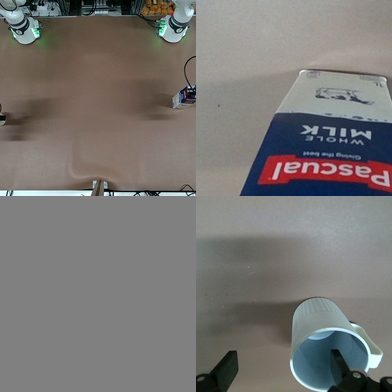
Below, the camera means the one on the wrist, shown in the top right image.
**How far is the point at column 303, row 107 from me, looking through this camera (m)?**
0.198 metres

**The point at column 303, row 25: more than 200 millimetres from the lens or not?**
yep

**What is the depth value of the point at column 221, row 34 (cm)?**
31.9 centimetres

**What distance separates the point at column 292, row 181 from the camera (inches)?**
5.3 inches

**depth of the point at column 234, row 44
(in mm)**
320 millimetres

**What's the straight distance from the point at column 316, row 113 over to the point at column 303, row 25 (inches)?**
5.2 inches

